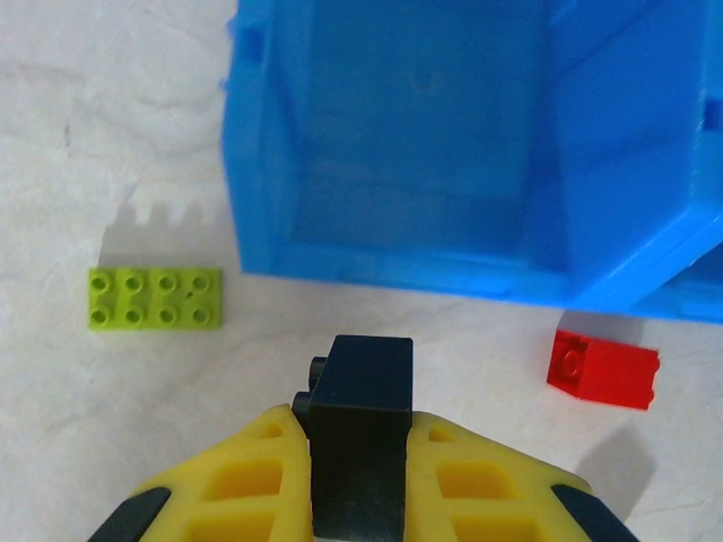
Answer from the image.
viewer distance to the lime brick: 220 millimetres.
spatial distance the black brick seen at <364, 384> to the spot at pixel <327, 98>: 186 millimetres.
